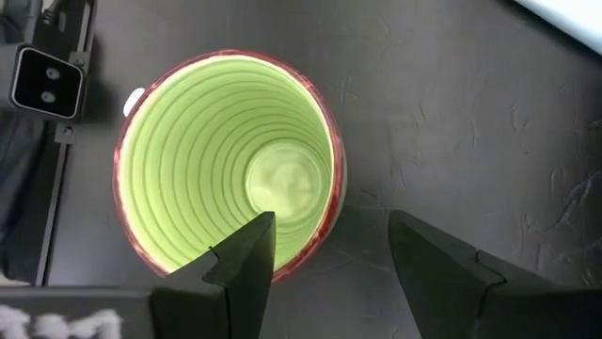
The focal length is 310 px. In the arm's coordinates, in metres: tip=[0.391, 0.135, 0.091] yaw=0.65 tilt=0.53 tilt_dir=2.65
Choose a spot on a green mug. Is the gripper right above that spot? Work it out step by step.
Green mug: at (230, 152)
Where the gripper would land: (332, 222)
Error right in the image ≈ -0.062 m
Error up in the image ≈ 0.036 m
Image right, in the arm's axes = (cos(yaw), sin(yaw)) = (cos(0.65), sin(0.65)) = (0.796, 0.605)
Image up, in the arm's axes = (-sin(yaw), cos(yaw)) = (-0.605, 0.796)
Move = error right × image right + error up × image up = -0.062 × (0.796, 0.605) + 0.036 × (-0.605, 0.796) = (-0.071, -0.009) m
Goal = tip + move = (0.391, 0.135) + (-0.071, -0.009) = (0.320, 0.126) m
Distance to move = √((-0.071)² + (-0.009)²) = 0.072 m
Lined up (within 0.02 m)? 0.072 ≥ 0.02, so no
